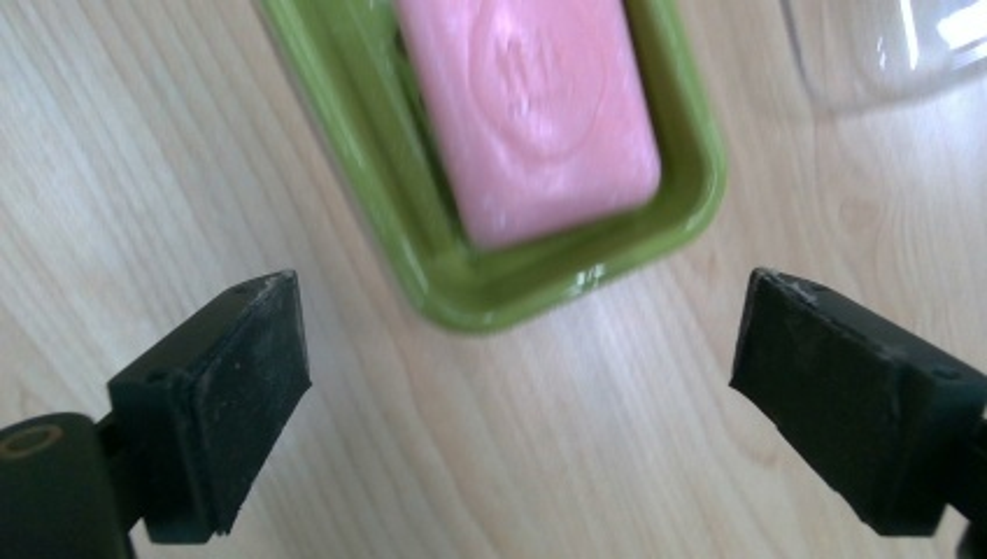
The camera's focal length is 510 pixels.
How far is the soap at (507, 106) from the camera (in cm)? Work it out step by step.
Real size ≈ 5.2 cm
Opposite edges: (437, 127), (636, 70)
Size in the image = √((636 − 437)² + (127 − 70)²) = 207 px
Depth = focal length × real size / size in the image = 510 × 5.2 / 207 = 12.8 cm
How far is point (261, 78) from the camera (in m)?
0.152
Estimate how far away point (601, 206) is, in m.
0.130
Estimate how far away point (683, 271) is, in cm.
17.8
